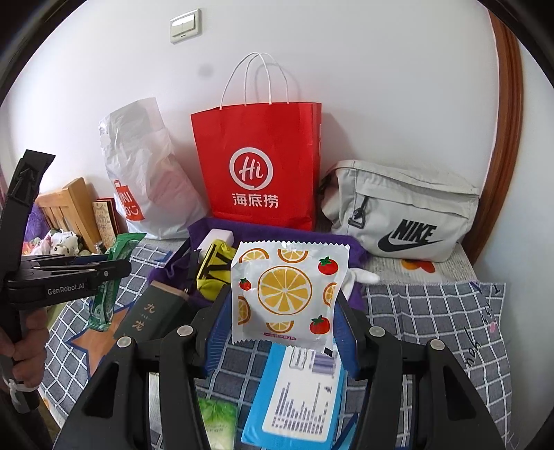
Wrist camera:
<question>Work out which of the surface at column 107, row 187 and the surface at column 328, row 293 is closer to the camera. Format: JSON</question>
<answer>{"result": "surface at column 328, row 293"}</answer>
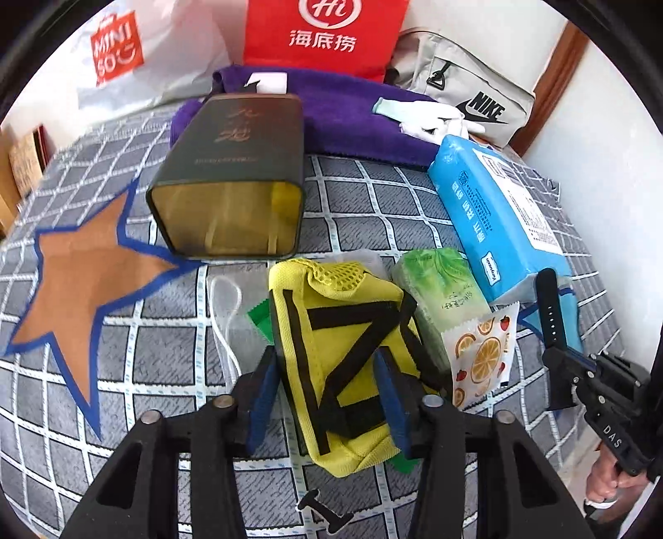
<question>Work out which of the surface at column 520, row 196 and the surface at column 359, row 447 is closer to the camera. Format: JSON</question>
<answer>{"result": "surface at column 359, row 447"}</answer>
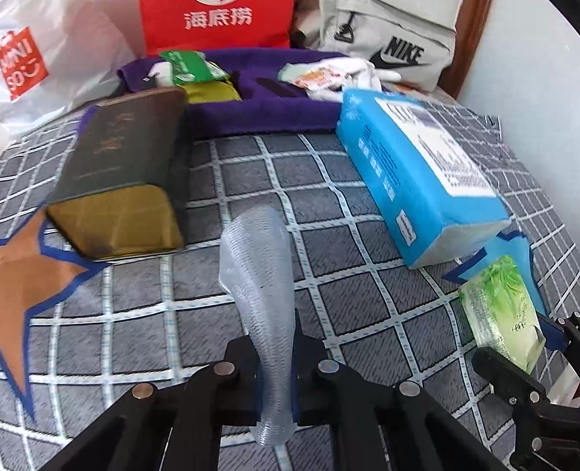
<question>Work out which of the surface at column 465, row 199 and the surface at column 52, row 185 is closer to the camera. Format: JSON</question>
<answer>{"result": "surface at column 465, row 199"}</answer>
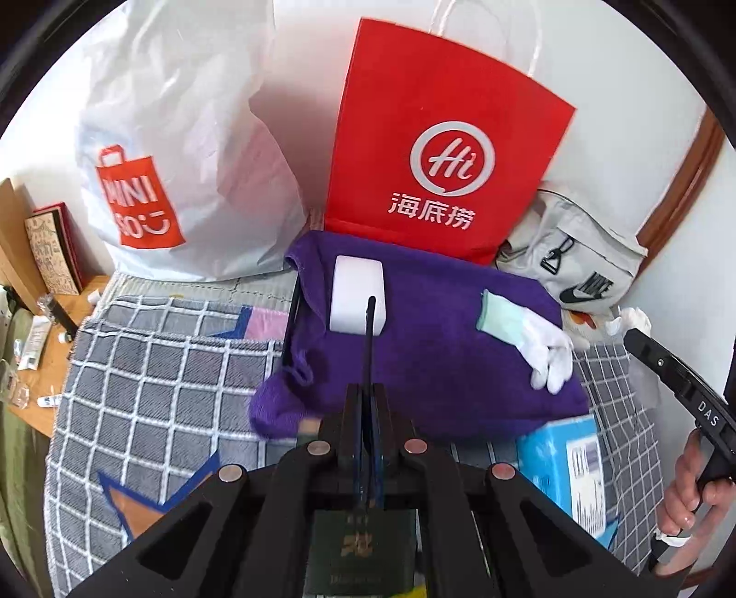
<question>Work out which of the surface at column 555, row 254 and the surface at column 544, row 117 is closer to the camera. Format: JSON</question>
<answer>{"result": "surface at column 544, row 117"}</answer>
